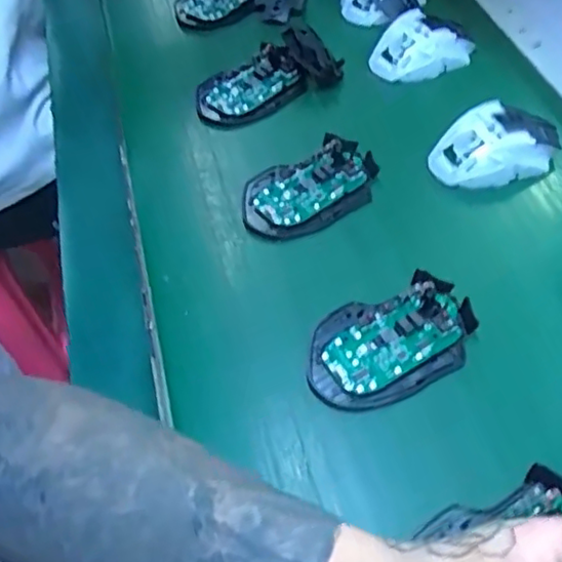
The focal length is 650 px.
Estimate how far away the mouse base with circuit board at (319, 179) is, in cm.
50.8
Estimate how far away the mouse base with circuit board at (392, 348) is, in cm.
42.2
